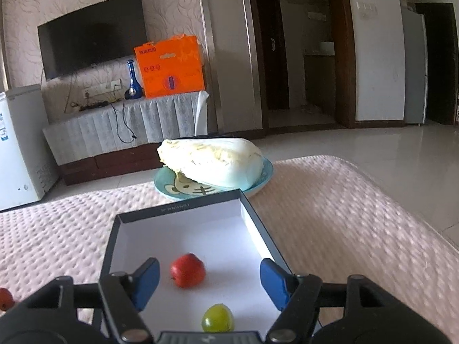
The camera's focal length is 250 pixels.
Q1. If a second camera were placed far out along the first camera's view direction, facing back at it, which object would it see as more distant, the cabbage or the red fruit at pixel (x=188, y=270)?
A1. the red fruit

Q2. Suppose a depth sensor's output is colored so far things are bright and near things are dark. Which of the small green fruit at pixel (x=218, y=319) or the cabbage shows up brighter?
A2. the cabbage

